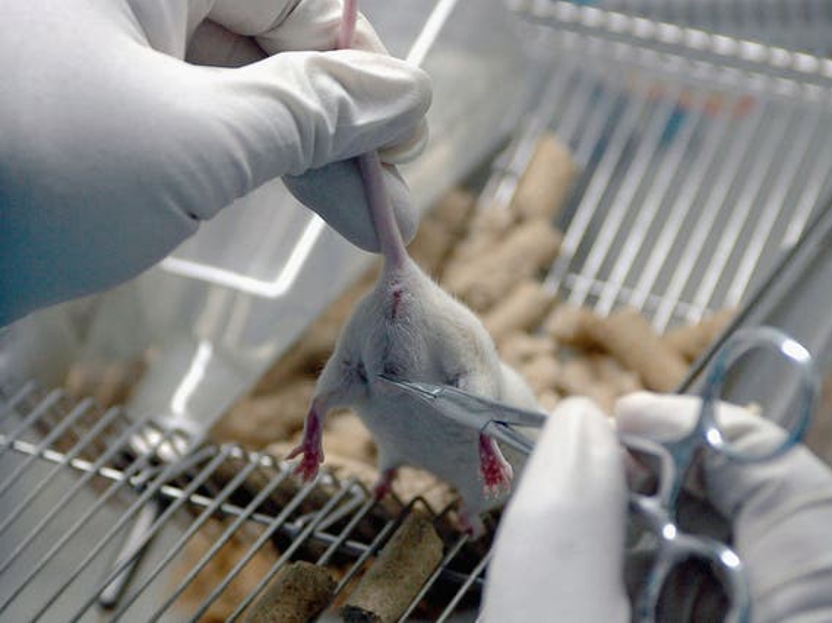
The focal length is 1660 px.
Question: How far into the scene is the white mouse, counting from the camera?
[A] 36 centimeters
[B] 64 centimeters
Answer: [A] 36 centimeters

